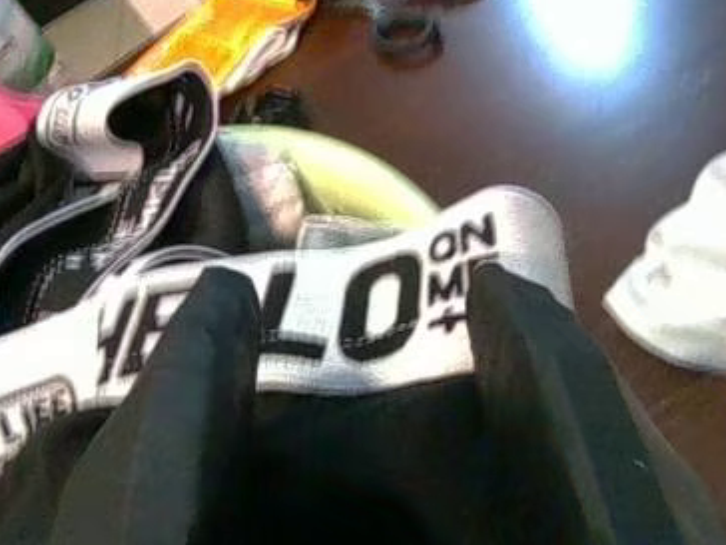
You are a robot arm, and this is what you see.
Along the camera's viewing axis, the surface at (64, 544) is 6.9 centimeters out.
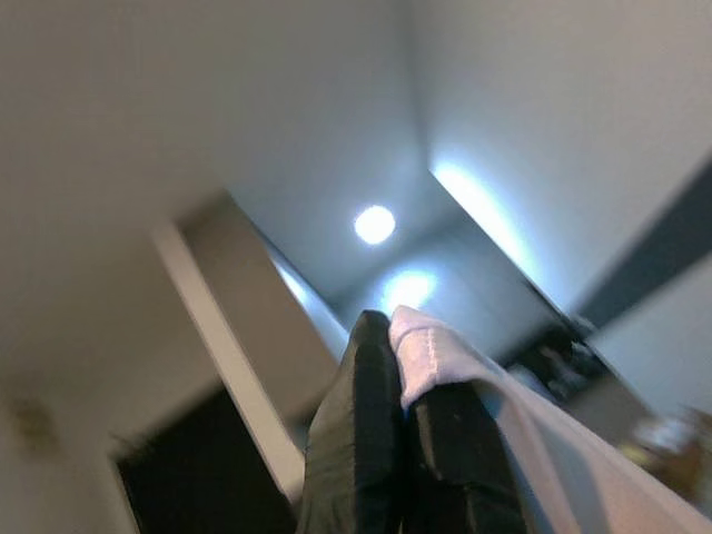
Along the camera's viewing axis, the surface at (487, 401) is 7.5 centimeters out.
